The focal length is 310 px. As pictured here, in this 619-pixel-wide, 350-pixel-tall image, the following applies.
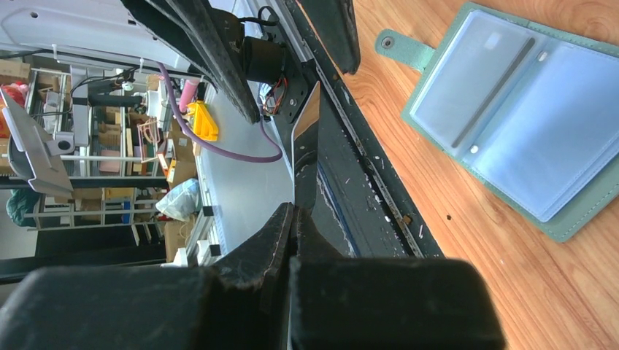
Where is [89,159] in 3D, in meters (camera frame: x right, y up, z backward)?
(-2.783, 0.180, -3.981)

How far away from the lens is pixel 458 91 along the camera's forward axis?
23.9cm

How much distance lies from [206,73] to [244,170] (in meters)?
0.50

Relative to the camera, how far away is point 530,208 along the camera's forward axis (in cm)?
19.7

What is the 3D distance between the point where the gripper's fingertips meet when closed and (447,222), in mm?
164

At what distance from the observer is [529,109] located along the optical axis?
0.655 feet

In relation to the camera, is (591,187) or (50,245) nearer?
(591,187)

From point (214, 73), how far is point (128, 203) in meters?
5.72

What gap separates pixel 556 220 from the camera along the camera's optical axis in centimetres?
18.8

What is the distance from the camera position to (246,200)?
0.62 metres

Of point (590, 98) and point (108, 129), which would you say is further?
point (108, 129)

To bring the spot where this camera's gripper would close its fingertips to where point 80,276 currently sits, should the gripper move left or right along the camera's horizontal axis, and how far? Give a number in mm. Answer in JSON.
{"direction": "left", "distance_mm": 18}

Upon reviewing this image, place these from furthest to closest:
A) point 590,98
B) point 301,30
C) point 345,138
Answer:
1. point 301,30
2. point 345,138
3. point 590,98

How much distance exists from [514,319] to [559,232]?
2.77 inches

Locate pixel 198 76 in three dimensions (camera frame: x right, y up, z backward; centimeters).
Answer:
(-15.8, 14.2, -45.6)

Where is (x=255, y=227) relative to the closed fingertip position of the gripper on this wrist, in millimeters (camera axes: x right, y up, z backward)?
(-87, -83, -430)

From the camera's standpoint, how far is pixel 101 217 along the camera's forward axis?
4.87 m

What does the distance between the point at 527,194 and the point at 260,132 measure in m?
0.44

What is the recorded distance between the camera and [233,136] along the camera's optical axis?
69.0 centimetres

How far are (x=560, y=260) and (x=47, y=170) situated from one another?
2.842 feet

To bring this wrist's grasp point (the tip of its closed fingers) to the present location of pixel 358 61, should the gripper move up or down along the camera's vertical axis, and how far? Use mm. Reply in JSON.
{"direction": "up", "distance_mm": 65}

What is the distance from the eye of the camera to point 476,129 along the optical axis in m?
0.23

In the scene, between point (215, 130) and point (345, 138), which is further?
point (215, 130)

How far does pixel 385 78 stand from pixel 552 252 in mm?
205

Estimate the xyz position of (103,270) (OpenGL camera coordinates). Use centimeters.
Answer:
(-2.2, -1.1, -3.4)

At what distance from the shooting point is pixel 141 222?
4913 mm

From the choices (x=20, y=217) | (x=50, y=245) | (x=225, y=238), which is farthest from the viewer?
(x=50, y=245)
